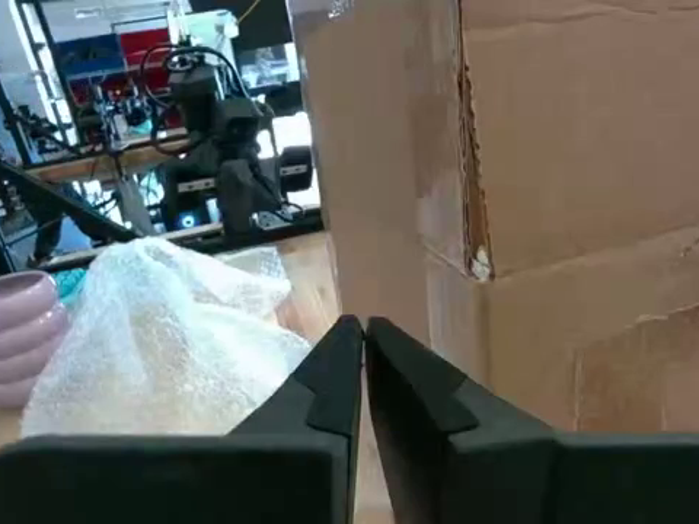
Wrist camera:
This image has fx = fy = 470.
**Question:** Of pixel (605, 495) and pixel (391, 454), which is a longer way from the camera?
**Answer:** It's pixel (391, 454).

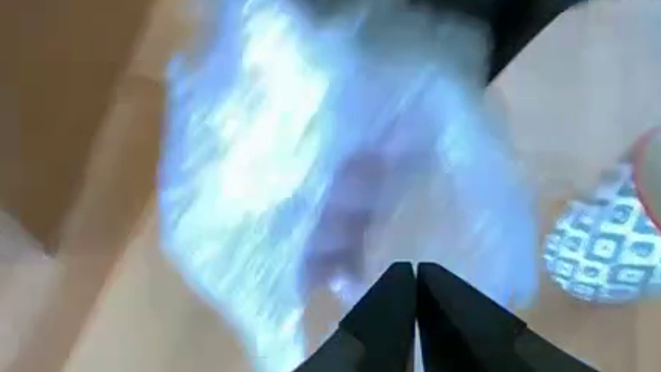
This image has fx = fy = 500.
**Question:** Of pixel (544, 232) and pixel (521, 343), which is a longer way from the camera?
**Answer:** It's pixel (544, 232).

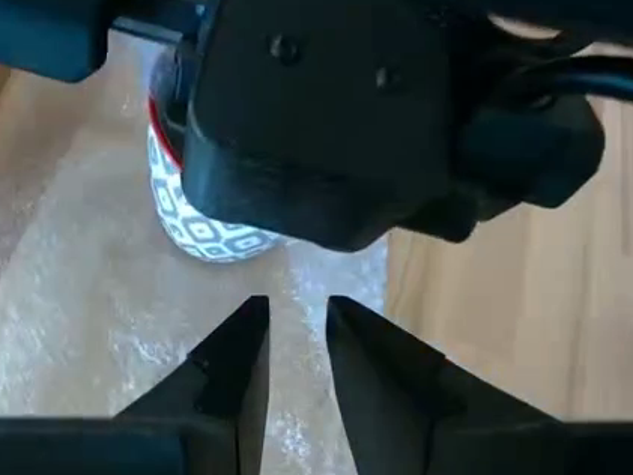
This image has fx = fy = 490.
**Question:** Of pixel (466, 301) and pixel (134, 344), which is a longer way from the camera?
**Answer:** It's pixel (466, 301).

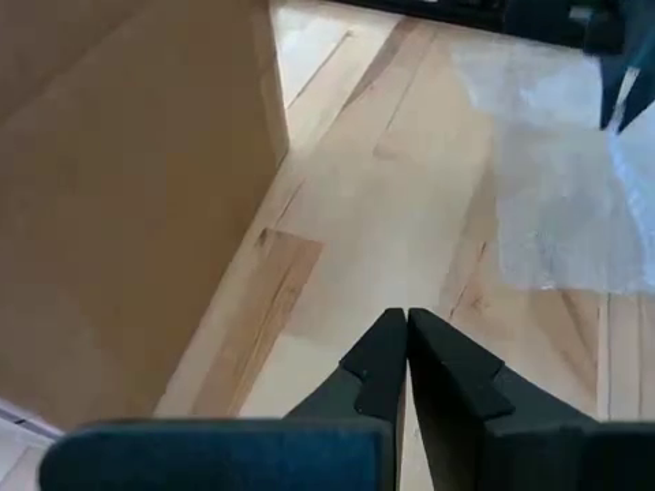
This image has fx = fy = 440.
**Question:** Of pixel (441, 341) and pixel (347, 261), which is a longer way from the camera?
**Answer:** It's pixel (347, 261).

